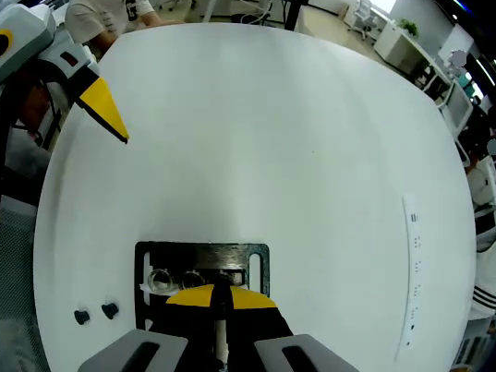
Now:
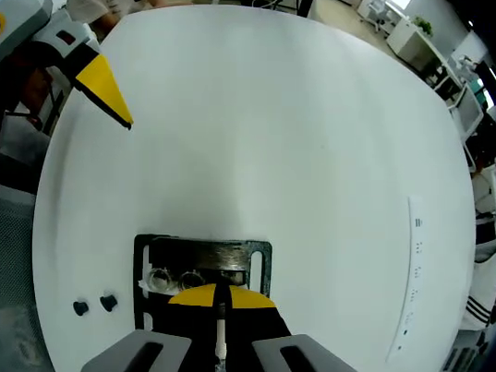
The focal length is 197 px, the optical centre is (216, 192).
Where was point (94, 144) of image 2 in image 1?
[94, 157]
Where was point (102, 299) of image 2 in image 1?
[104, 307]
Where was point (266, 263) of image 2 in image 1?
[264, 265]
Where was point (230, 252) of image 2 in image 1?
[228, 252]
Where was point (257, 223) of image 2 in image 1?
[253, 227]
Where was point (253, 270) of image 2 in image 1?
[252, 272]
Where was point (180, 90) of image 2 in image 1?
[175, 105]
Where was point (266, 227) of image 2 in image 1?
[262, 229]
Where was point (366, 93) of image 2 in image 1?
[352, 99]
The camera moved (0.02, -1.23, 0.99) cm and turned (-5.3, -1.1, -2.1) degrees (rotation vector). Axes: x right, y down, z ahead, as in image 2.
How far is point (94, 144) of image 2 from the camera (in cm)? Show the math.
In image 1: (94, 157)
Lens distortion: too large to triangulate
Estimated depth ≈ 21.7 cm
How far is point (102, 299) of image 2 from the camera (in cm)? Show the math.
In image 1: (104, 307)
Lens distortion: too large to triangulate
Estimated depth ≈ 16.5 cm
